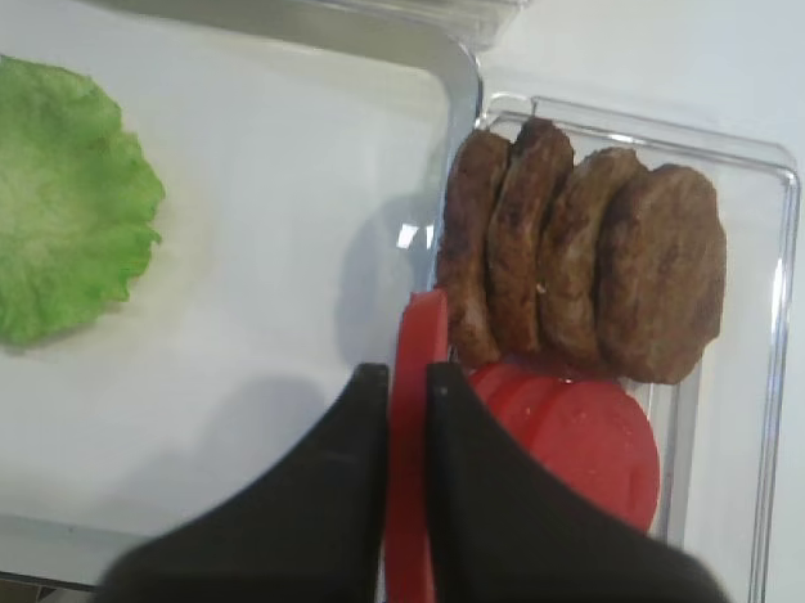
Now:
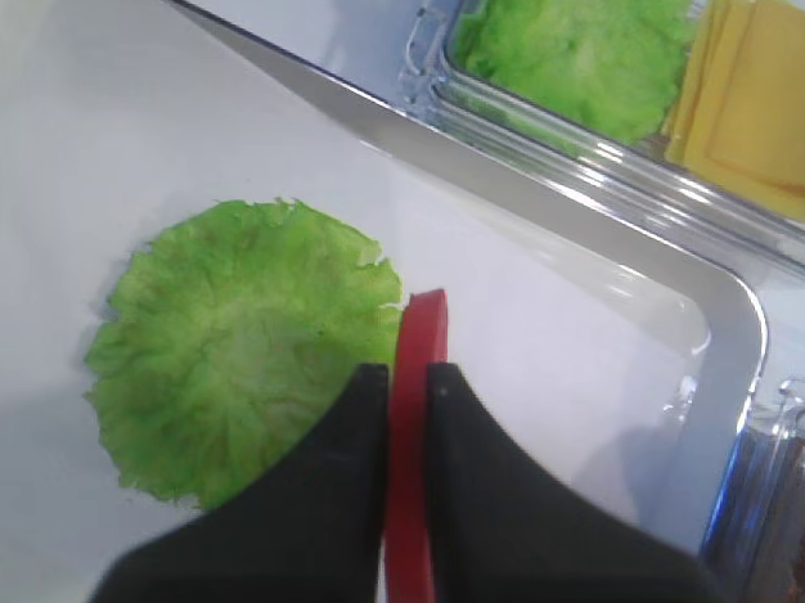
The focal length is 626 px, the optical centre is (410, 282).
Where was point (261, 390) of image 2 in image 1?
[14, 231]
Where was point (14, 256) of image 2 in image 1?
out of view
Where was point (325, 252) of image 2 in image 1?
[44, 97]
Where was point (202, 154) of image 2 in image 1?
out of view
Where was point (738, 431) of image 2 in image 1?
hidden
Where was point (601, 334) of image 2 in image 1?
[346, 122]
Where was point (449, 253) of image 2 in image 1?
[184, 83]
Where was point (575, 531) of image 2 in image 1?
on the gripper
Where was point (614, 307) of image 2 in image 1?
[354, 95]
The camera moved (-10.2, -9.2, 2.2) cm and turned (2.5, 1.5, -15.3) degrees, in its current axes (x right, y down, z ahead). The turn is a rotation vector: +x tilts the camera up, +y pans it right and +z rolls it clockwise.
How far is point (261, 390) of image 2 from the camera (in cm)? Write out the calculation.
Same point in image 1: (14, 231)
Lens distortion: small
With the camera's turn undone = (14, 231) rotated by (-2.5, -1.5, 15.3) degrees = (18, 152)
Parallax in x = 18 - 261 = -243 px
Pixels from centre = 18 - 410 = -392 px
Depth = (focal length × move right - pixels from centre × move ahead) / parallax = (626 × (-10.2) - (-392) × 2.2) / (-243) = (-6385.2 - (-862.4)) / (-243) = -5522.8 / (-243) = 22.7 cm
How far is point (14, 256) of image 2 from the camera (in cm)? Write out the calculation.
Same point in image 1: out of view, so can't triangulate
Depth ≈ 24.1 cm
